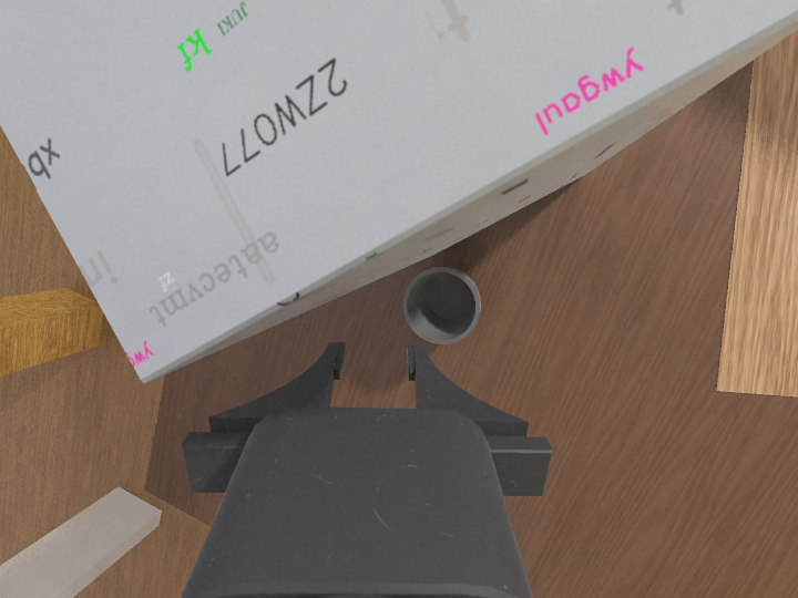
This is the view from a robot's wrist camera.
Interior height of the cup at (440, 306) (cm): 3.2
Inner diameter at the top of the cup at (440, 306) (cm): 4.2
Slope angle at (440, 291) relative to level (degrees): 0
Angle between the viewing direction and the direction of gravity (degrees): 20
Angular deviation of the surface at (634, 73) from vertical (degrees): 90
